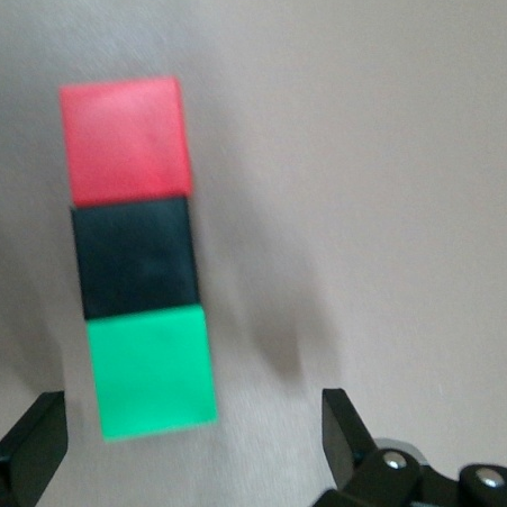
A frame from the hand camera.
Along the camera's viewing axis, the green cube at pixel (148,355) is 125 millimeters out.
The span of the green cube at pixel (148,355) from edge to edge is 33 millimeters.
